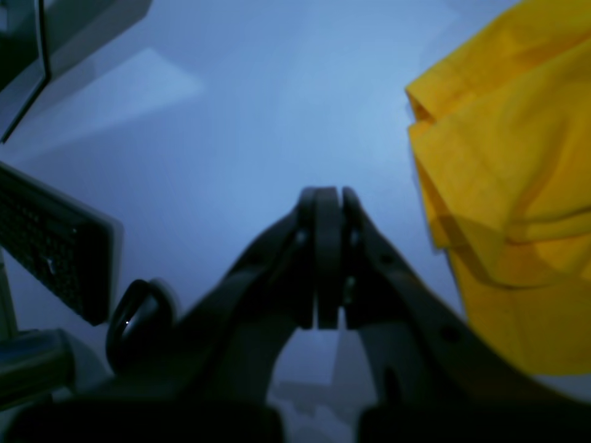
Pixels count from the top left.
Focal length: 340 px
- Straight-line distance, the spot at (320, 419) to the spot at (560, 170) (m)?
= 0.215
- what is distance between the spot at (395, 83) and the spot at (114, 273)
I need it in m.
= 0.366
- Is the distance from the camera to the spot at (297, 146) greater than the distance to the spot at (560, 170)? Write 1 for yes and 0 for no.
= 1
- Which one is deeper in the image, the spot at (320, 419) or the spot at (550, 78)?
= spot at (320, 419)
